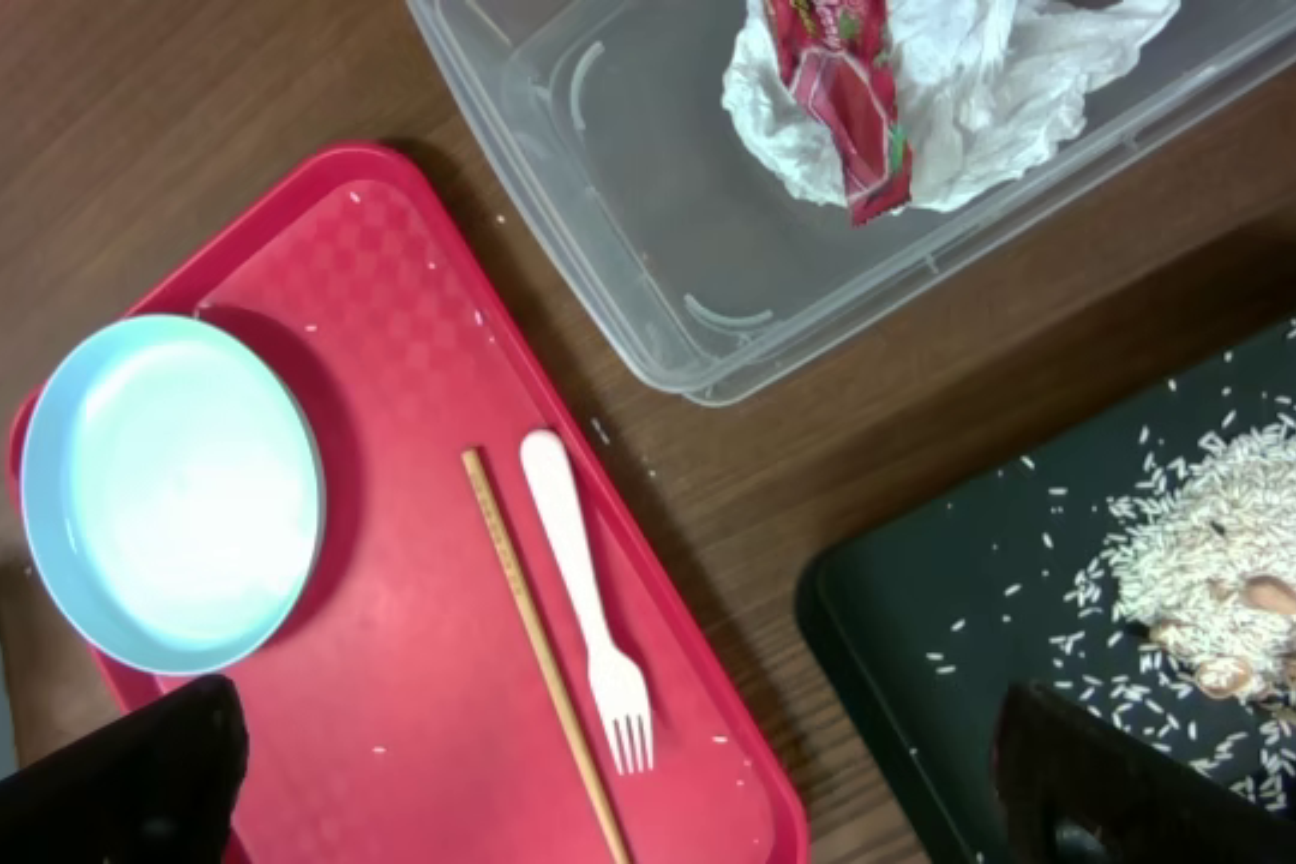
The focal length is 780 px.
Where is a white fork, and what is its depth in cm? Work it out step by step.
Location: (620, 697)
Edges: (540, 430), (643, 770)
Span in the image = sqrt((643 - 540)^2 + (770 - 430)^2) = 355 px
Real span: about 16.4 cm
Distance from the camera = focal length * real span / span in the image = 780 * 16.4 / 355 = 36.0 cm
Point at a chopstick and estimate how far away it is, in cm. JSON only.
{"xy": [471, 454], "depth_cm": 37.2}
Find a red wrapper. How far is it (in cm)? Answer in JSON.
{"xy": [850, 75], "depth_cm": 29.0}
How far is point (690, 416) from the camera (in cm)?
35.4
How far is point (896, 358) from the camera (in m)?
0.33
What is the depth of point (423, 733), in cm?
38.7
